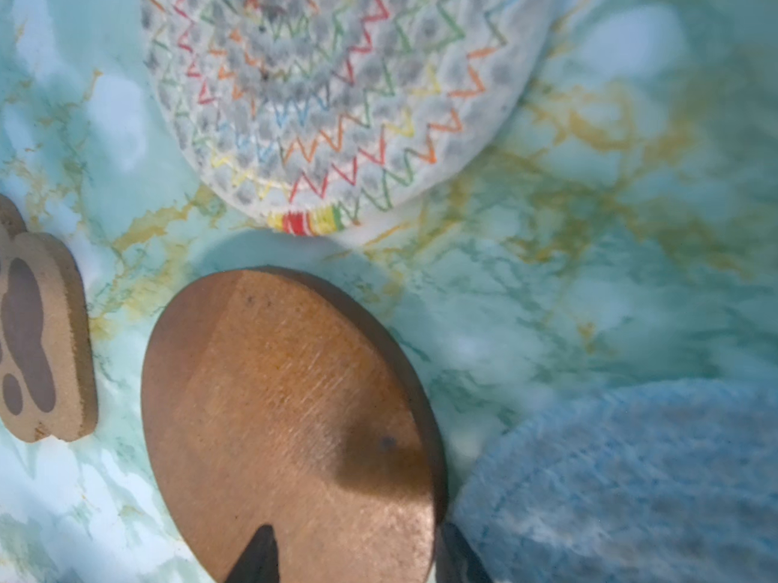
**If the frame stays fixed, which way must the picture move to put the grey-blue coaster seen at (676, 519) in the centre, right or left?**
left

**Imagine arms parked at each side of the frame. Which arm, left or right, would need to stretch more to reach the grey-blue coaster seen at (676, 519)?**
left

